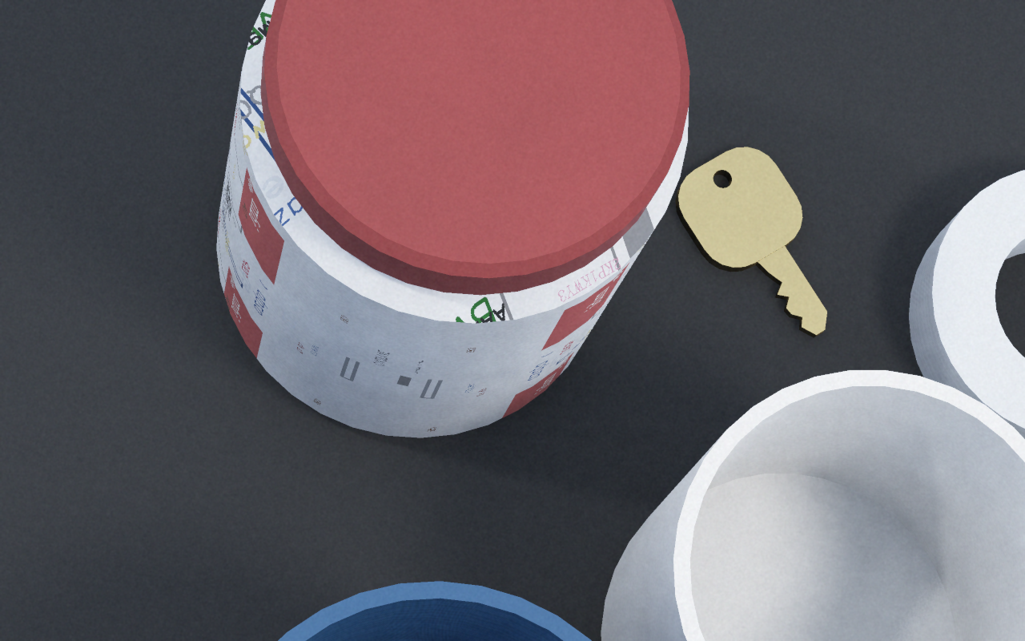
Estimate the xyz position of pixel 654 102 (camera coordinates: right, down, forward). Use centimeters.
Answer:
(2.4, -3.7, 55.2)

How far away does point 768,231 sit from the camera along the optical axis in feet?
2.199

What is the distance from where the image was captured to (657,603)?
1.923 feet

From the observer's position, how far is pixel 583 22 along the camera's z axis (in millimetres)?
554

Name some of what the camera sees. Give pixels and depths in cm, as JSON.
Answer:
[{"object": "key", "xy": [750, 226], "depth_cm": 67.0}]

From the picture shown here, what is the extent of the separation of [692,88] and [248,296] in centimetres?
11.7

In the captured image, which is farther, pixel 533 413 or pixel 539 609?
pixel 533 413

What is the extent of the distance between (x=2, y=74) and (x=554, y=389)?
13.1 cm

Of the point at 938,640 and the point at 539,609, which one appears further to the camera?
the point at 938,640

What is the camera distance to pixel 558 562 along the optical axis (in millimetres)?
650

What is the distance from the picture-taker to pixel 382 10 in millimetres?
550

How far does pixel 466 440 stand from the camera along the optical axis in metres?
0.654

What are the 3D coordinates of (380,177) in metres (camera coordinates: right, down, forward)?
(-0.022, -0.024, 0.542)

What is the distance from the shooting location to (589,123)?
0.550m

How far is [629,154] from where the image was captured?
549 mm

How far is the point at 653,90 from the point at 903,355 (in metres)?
0.140

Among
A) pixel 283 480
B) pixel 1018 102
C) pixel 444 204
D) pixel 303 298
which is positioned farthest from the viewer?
pixel 1018 102

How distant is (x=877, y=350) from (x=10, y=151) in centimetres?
18.4
